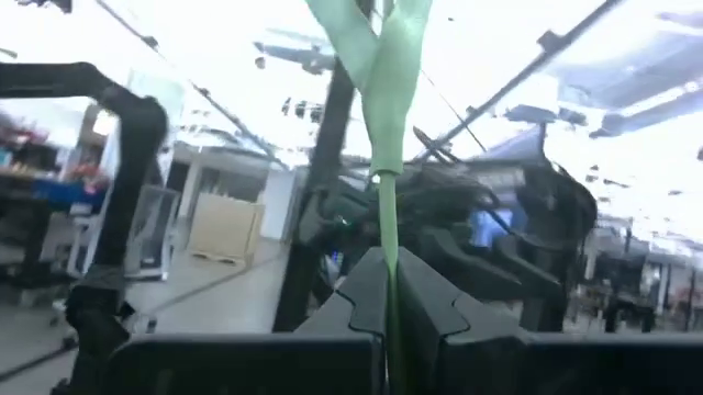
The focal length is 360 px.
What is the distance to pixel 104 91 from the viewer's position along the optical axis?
51.9cm

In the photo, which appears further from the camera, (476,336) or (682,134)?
(682,134)

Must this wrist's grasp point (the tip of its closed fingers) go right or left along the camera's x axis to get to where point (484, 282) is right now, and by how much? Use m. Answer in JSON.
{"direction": "right", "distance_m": 0.082}

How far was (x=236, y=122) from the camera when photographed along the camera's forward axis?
4588 millimetres

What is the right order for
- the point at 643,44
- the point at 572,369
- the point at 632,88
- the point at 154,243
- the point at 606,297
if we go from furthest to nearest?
the point at 606,297 > the point at 632,88 > the point at 643,44 > the point at 154,243 > the point at 572,369

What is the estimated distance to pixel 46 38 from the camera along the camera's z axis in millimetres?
3356

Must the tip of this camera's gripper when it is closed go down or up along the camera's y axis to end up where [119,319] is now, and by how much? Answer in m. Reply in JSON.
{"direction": "down", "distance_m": 0.145}

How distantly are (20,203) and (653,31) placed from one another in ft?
16.237

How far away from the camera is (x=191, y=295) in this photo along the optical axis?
3508 mm

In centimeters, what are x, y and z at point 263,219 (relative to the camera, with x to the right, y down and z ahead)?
(-123.8, 28.8, 494.4)

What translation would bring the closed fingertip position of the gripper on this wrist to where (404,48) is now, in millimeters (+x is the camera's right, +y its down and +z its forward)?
(7, -68, 9)

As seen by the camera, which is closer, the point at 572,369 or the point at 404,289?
the point at 572,369

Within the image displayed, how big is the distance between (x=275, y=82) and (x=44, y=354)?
3.183m

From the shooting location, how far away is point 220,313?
3216mm

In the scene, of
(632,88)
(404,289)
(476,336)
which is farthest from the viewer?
(632,88)

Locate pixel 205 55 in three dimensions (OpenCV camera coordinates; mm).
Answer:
(-1557, -1528, 3769)

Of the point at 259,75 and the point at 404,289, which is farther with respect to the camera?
the point at 259,75

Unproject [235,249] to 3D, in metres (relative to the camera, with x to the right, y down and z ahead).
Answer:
(-1.643, 0.709, 5.010)

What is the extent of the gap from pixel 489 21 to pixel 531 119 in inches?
47.35

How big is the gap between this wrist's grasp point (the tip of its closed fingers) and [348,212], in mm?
238

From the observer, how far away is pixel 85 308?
1.507 feet

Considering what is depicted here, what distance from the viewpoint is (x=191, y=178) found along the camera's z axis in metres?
4.762

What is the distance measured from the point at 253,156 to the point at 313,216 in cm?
474.5

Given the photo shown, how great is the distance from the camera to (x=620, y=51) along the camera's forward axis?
3.008 m

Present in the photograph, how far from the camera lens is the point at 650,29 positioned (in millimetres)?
2706

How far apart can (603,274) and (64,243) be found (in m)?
5.166

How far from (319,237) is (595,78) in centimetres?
405.7
